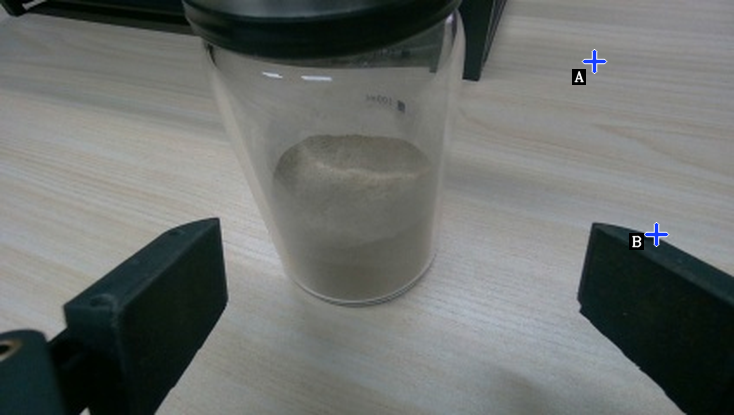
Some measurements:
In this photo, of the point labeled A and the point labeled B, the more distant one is the point labeled A.
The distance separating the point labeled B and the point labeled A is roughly 5.6 inches.
